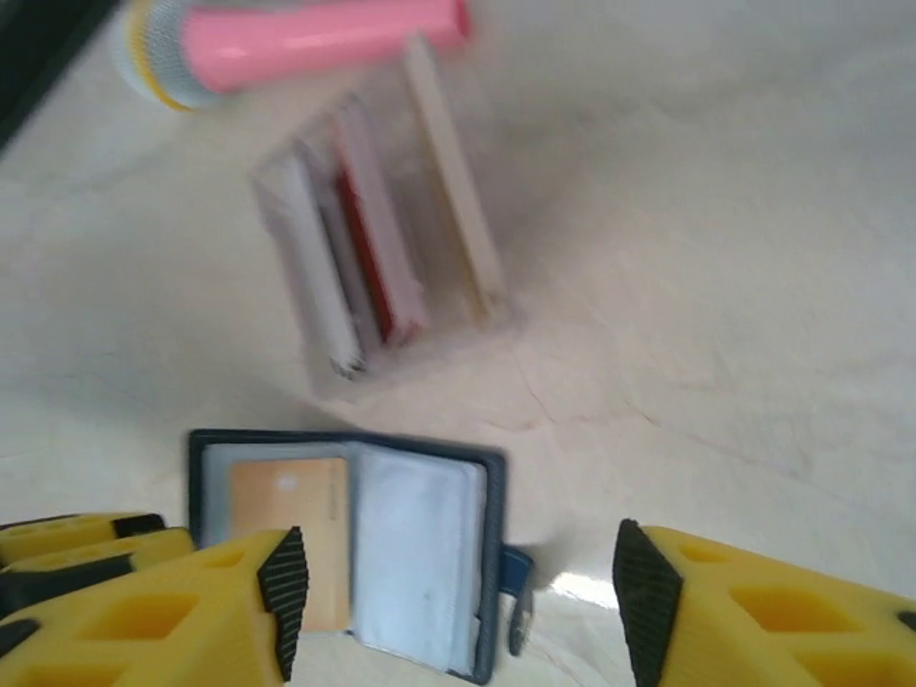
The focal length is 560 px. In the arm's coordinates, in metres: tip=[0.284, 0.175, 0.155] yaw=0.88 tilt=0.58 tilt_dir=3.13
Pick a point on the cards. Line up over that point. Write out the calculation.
Cards: at (375, 244)
Where the gripper would land: (598, 425)
Offset right in the picture ≈ -0.065 m
Offset up in the picture ≈ 0.069 m
Picture right, in the arm's axes = (cos(yaw), sin(yaw)) = (cos(0.88), sin(0.88)) = (0.637, 0.771)
Picture up, in the arm's axes = (-sin(yaw), cos(yaw)) = (-0.771, 0.637)
Move = offset right * picture right + offset up * picture up = -0.065 * (0.637, 0.771) + 0.069 * (-0.771, 0.637) = (-0.095, -0.006) m
Target = tip + move = (0.284, 0.175) + (-0.095, -0.006) = (0.189, 0.169) m
Distance to move = sqrt((-0.095)^2 + (-0.006)^2) = 0.095 m
Lined up before the move (within 0.02 m)? 0.095 >= 0.02, so no
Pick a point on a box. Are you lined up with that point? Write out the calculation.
Box: at (494, 308)
Where the gripper would land: (598, 425)
Offset right in the picture ≈ -0.022 m
Offset up in the picture ≈ 0.045 m
Picture right, in the arm's axes = (cos(yaw), sin(yaw)) = (cos(0.88), sin(0.88)) = (0.637, 0.771)
Picture up, in the arm's axes = (-sin(yaw), cos(yaw)) = (-0.771, 0.637)
Move = offset right * picture right + offset up * picture up = -0.022 * (0.637, 0.771) + 0.045 * (-0.771, 0.637) = (-0.049, 0.012) m
Target = tip + move = (0.284, 0.175) + (-0.049, 0.012) = (0.235, 0.187) m
Distance to move = sqrt((-0.049)^2 + 0.012^2) = 0.050 m
Lined up (within 0.02 m)? 0.050 >= 0.02, so no
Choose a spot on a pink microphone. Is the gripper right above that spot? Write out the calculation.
Pink microphone: at (286, 43)
Where the gripper would land: (598, 425)
Offset right in the picture ≈ -0.132 m
Offset up in the picture ≈ 0.170 m
Picture right, in the arm's axes = (cos(yaw), sin(yaw)) = (cos(0.88), sin(0.88)) = (0.637, 0.771)
Picture up, in the arm's axes = (-sin(yaw), cos(yaw)) = (-0.771, 0.637)
Move = offset right * picture right + offset up * picture up = -0.132 * (0.637, 0.771) + 0.170 * (-0.771, 0.637) = (-0.215, 0.007) m
Target = tip + move = (0.284, 0.175) + (-0.215, 0.007) = (0.069, 0.182) m
Distance to move = sqrt((-0.215)^2 + 0.007^2) = 0.215 m
Lined up (within 0.02 m)? 0.215 >= 0.02, so no
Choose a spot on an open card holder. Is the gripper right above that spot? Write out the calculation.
Open card holder: at (415, 537)
Where the gripper would land: (598, 425)
Offset right in the picture ≈ -0.082 m
Offset up in the picture ≈ -0.055 m
Picture right, in the arm's axes = (cos(yaw), sin(yaw)) = (cos(0.88), sin(0.88)) = (0.637, 0.771)
Picture up, in the arm's axes = (-sin(yaw), cos(yaw)) = (-0.771, 0.637)
Move = offset right * picture right + offset up * picture up = -0.082 * (0.637, 0.771) + (-0.055) * (-0.771, 0.637) = (-0.010, -0.098) m
Target = tip + move = (0.284, 0.175) + (-0.010, -0.098) = (0.274, 0.077) m
Distance to move = sqrt((-0.010)^2 + (-0.098)^2) = 0.099 m
Lined up (within 0.02 m)? 0.099 >= 0.02, so no
